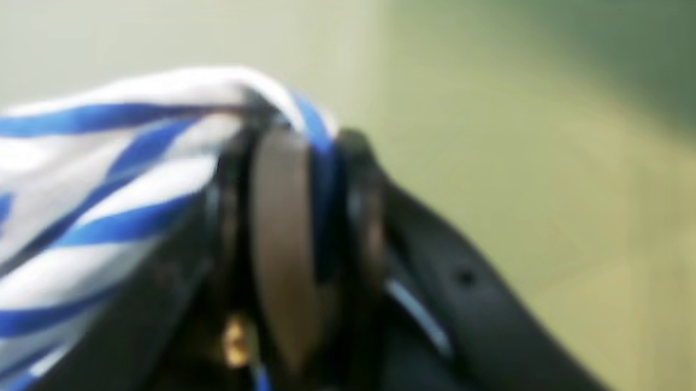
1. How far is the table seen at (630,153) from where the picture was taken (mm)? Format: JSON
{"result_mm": 298}
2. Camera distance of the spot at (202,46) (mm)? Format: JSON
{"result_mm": 343}
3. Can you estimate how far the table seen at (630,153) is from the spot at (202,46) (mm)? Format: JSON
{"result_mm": 213}
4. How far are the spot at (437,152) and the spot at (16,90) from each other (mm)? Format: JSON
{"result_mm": 217}
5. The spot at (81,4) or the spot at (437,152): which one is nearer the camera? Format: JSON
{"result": "spot at (437,152)"}
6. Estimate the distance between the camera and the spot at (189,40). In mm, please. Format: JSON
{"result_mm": 345}
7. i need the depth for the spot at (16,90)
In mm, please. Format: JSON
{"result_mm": 336}
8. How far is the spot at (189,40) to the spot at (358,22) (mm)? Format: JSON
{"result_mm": 88}
